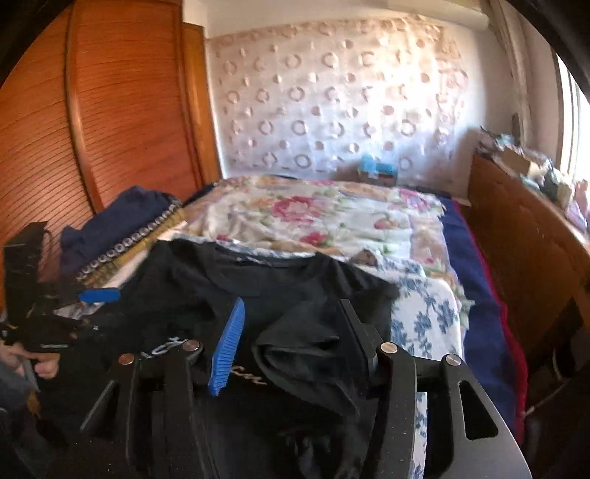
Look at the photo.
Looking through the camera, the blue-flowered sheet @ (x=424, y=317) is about 9.3 in away.
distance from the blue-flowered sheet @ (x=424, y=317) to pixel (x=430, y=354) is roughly 2.1 in
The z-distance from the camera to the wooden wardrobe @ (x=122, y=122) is 27.6 in.
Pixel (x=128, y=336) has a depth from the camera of 9.3 in.
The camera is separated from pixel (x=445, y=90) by 45.0 in.
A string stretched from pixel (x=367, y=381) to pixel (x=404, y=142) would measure 76.9 in.
